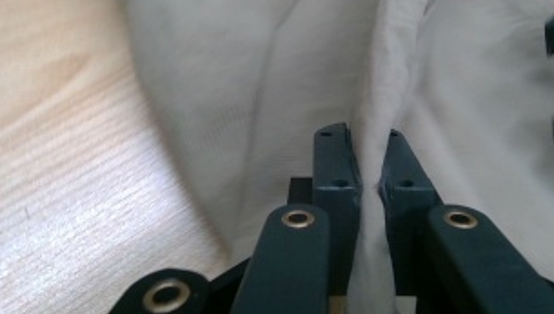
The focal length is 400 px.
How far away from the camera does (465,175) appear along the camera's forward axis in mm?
169

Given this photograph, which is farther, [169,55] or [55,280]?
[169,55]

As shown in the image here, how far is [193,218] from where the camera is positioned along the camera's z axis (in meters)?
0.136

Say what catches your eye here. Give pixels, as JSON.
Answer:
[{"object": "cloth", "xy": [404, 53]}]

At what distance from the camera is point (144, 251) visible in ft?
0.438

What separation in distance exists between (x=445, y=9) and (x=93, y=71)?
6.99 inches

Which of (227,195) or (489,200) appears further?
(489,200)

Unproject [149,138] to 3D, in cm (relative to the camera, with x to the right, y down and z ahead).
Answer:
(-4.5, -0.7, 14.7)

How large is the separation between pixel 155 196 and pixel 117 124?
3.2 cm

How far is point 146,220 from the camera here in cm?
13.7

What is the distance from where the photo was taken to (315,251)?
65 mm

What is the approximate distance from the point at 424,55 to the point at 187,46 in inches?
4.49

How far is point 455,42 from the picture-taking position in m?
0.198

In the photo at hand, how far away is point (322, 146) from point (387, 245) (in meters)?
0.030

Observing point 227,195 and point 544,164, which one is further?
point 544,164

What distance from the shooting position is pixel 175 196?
14.1cm

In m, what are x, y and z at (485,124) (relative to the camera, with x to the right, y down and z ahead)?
(0.101, -0.016, 0.181)

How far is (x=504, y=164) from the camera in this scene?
0.175m
